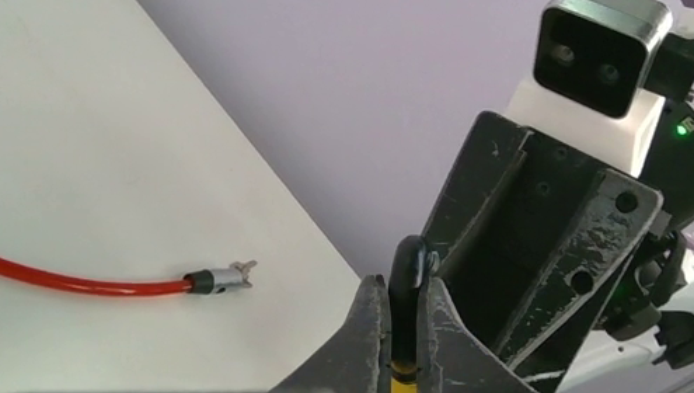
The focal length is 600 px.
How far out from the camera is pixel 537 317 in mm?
190

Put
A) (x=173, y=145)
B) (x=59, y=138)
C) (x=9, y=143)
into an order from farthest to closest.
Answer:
(x=173, y=145), (x=59, y=138), (x=9, y=143)

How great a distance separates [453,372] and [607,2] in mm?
172

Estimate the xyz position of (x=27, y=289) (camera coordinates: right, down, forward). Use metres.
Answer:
(-0.242, 0.072, 0.488)

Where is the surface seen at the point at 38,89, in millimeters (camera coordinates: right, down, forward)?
(-305, -106, 642)

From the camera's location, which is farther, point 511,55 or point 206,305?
point 511,55

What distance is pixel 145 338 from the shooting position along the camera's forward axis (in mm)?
532

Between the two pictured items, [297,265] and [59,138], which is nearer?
[59,138]

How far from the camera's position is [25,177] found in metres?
0.558

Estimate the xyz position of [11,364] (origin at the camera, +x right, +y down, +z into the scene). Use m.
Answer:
(-0.231, 0.117, 0.443)

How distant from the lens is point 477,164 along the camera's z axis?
0.220 metres

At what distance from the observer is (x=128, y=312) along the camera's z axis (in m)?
0.538

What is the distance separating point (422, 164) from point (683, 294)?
469mm

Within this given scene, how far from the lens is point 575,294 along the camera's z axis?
192mm

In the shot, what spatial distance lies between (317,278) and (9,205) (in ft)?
1.165

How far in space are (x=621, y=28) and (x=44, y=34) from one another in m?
0.666

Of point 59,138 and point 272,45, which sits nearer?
point 59,138

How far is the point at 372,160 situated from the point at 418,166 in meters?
0.068

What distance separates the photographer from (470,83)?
0.790 meters

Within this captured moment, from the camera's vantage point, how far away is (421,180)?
2.763 feet

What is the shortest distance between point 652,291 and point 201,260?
45.4 centimetres

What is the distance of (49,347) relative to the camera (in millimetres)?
470

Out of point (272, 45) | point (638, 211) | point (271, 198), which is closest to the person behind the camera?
point (638, 211)
